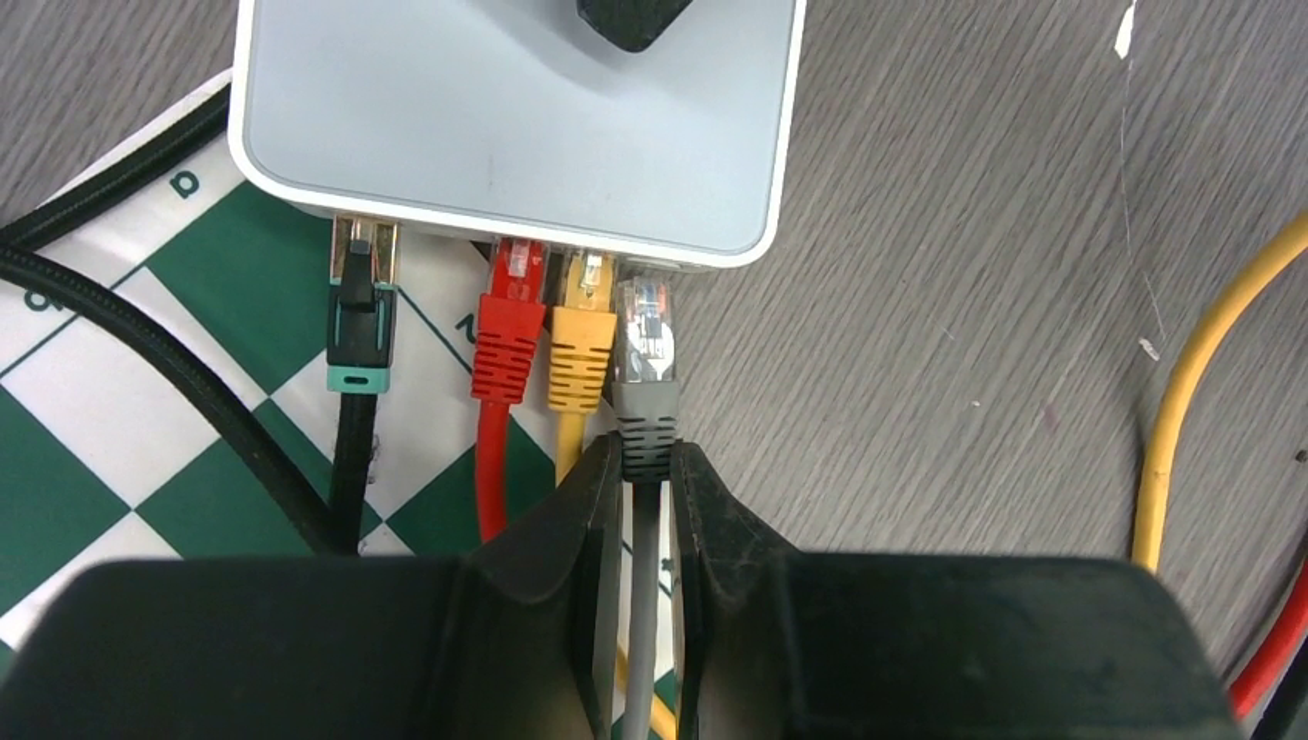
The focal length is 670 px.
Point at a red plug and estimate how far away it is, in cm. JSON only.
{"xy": [511, 312], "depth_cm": 13.4}
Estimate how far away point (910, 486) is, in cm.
17.3
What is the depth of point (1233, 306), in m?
0.156
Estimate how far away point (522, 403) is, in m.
0.153
